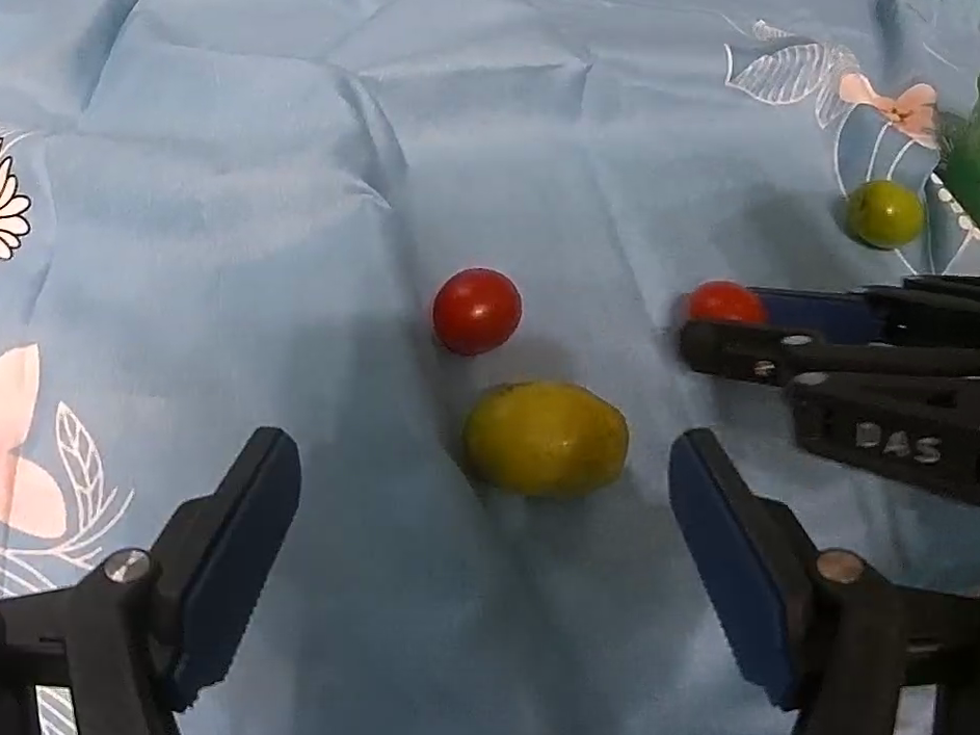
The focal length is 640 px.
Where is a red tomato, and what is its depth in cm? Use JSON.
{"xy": [478, 305], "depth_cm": 19.9}
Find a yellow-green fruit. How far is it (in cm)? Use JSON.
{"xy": [530, 437], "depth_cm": 16.3}
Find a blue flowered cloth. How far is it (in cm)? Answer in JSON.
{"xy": [316, 33], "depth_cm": 29.8}
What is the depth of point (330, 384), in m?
0.176
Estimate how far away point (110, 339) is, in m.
0.184
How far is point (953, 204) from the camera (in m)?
0.258
